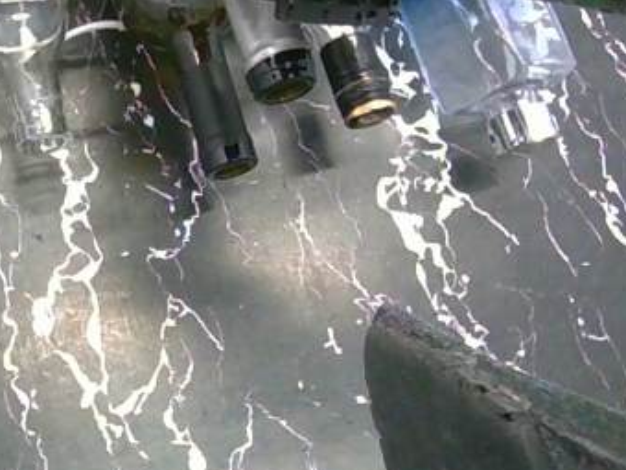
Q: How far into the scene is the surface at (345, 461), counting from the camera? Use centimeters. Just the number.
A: 44.1
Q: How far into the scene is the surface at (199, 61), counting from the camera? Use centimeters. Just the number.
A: 41.9
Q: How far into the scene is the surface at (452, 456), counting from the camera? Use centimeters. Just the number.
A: 11.4
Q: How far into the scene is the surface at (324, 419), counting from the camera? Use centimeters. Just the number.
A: 44.4
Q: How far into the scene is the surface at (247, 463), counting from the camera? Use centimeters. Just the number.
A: 42.3
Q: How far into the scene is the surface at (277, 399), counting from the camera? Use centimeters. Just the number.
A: 43.8
